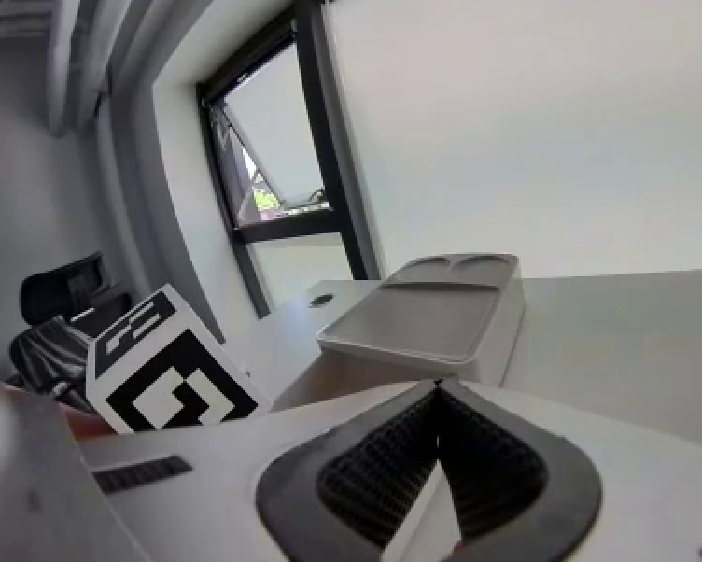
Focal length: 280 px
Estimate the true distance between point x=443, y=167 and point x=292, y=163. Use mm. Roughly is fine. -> 861 millimeters
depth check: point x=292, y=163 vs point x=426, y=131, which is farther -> Point x=292, y=163
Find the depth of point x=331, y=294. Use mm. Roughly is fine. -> 713 millimeters
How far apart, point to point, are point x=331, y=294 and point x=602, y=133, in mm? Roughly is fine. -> 827 millimeters
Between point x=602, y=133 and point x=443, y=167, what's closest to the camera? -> Point x=602, y=133
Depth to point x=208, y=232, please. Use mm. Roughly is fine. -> 1560 millimeters
